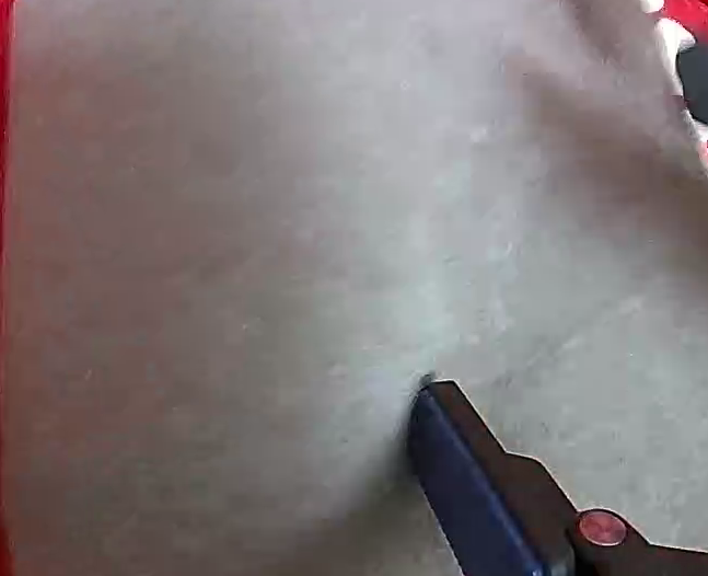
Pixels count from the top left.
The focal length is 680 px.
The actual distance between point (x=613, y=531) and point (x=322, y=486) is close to 2.2 inches.
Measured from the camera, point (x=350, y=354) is 5.1 inches away.
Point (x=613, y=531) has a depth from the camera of 3.3 inches.
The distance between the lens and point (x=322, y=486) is 4.7 inches.
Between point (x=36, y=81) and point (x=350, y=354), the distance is 3.6 inches.
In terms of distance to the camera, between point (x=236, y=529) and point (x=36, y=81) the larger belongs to point (x=36, y=81).
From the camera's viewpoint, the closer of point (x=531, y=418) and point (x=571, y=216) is point (x=531, y=418).
